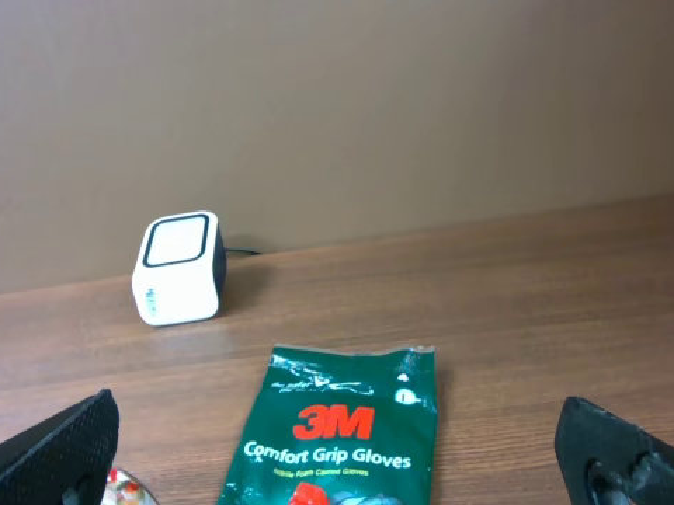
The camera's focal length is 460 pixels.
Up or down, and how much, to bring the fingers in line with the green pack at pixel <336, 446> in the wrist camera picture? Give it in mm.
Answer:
down 169
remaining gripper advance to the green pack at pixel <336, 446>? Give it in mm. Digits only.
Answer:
145
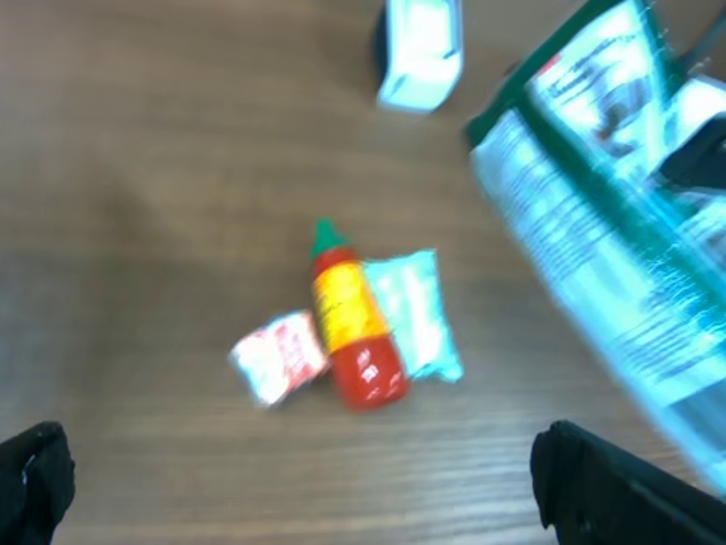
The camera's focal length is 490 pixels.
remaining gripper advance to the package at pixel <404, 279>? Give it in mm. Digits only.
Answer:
341
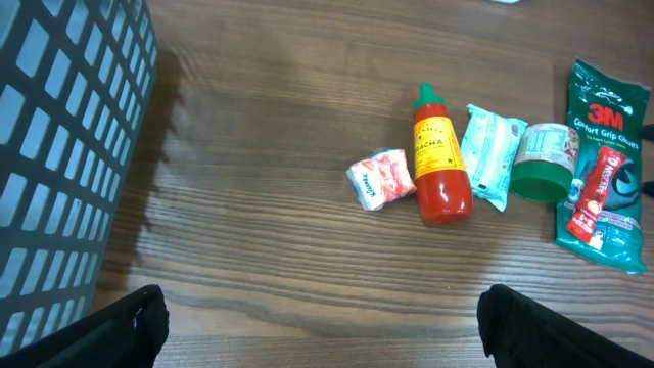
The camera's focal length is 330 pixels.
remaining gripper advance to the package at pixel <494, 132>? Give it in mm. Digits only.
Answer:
344
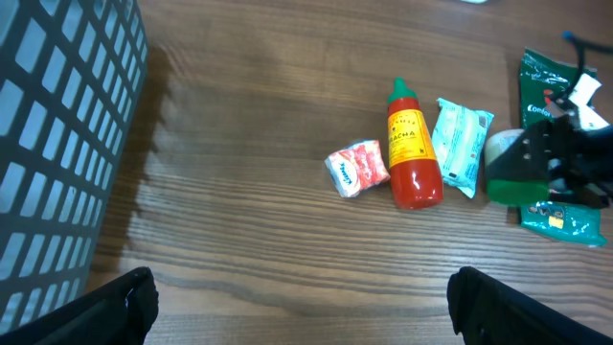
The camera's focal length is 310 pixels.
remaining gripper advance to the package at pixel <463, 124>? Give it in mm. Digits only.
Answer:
344
